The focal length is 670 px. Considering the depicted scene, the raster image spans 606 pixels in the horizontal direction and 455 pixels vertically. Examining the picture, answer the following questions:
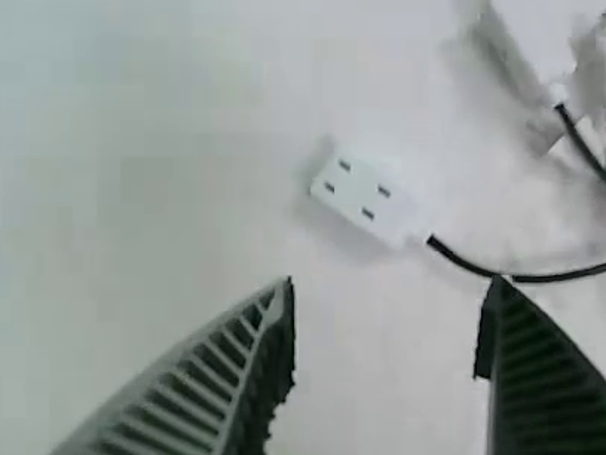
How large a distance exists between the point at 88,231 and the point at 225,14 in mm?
125

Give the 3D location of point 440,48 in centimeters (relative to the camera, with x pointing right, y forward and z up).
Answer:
(6.1, 29.2, 7.9)

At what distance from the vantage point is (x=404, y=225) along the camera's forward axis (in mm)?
286

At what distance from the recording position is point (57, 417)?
0.335 meters

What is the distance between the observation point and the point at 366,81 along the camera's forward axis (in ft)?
0.986

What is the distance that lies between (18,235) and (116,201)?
0.183ft

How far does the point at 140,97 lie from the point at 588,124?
20.8 cm

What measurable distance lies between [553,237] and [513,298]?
163 millimetres

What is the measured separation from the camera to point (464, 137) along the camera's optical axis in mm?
284

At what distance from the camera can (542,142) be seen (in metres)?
0.275

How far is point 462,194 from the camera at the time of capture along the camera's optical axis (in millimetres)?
282

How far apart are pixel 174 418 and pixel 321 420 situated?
208 mm

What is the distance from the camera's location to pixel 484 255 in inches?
10.95

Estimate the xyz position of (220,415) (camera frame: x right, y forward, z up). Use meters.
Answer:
(-0.012, 0.099, -0.027)

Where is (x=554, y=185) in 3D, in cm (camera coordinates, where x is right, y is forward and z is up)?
(10.3, 27.2, 1.7)

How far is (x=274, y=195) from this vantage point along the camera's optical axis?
1.015 feet

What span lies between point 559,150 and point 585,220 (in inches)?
1.18

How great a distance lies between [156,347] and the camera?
32.2 centimetres
